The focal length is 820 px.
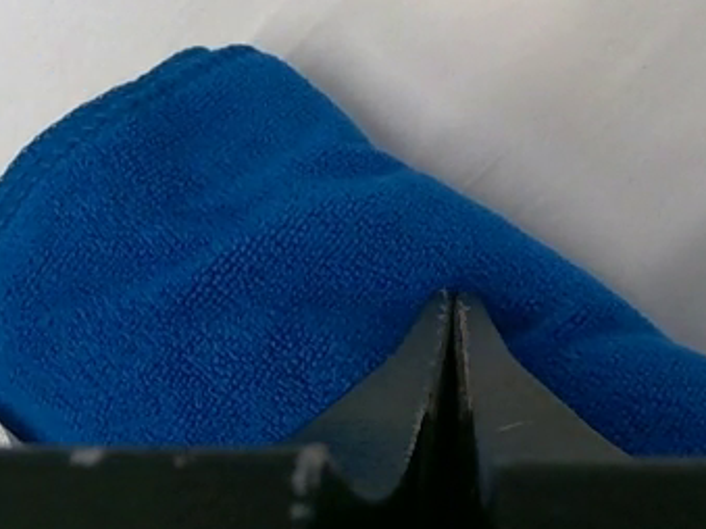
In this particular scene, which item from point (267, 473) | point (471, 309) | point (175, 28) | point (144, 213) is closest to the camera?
point (267, 473)

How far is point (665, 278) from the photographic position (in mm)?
171

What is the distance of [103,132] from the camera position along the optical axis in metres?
0.170

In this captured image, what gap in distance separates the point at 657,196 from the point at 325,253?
0.242 feet

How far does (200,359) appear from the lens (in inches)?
6.07

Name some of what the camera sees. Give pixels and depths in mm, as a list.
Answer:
- royal blue microfibre towel (269,250): 158 mm

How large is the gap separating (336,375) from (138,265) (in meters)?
0.043

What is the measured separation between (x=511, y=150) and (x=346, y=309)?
61mm

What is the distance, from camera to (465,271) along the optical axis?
6.02 inches

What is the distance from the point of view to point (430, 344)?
0.120 meters

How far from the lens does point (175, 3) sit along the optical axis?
0.229 meters

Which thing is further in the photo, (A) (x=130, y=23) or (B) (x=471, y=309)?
(A) (x=130, y=23)

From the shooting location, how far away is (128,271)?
0.162 m

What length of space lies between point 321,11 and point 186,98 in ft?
0.173

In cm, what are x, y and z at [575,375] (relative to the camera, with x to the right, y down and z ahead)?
(3.9, 1.9, 14.4)

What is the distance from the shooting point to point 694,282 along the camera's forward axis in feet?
0.555

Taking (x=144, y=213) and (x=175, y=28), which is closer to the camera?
(x=144, y=213)

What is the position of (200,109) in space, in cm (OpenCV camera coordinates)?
(-3.1, -3.3, 17.7)
